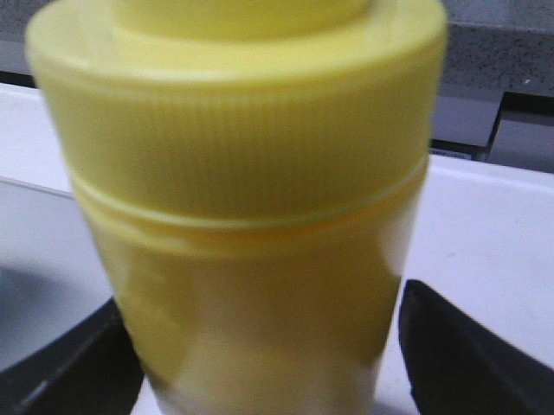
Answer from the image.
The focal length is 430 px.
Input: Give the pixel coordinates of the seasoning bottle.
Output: x=252, y=173
